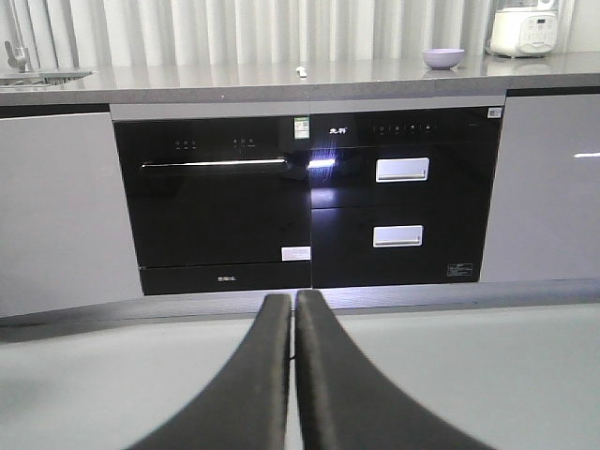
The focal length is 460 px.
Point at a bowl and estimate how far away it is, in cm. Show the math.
Position in the image: (442, 58)
Opposite edges: (424, 60), (462, 58)
Apparent size = sqrt((462 - 424)^2 + (60 - 58)^2) = 38 px
Real size: about 12.3 cm
Depth = focal length * real size / apparent size = 460 * 12.3 / 38 = 148.9 cm
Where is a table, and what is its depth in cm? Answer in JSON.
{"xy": [188, 90], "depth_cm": 131.2}
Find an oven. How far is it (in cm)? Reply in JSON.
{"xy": [216, 197], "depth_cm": 143.9}
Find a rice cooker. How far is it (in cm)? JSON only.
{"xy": [525, 33], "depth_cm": 163.1}
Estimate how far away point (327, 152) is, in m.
1.39
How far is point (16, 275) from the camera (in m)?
1.51
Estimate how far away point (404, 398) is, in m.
0.07
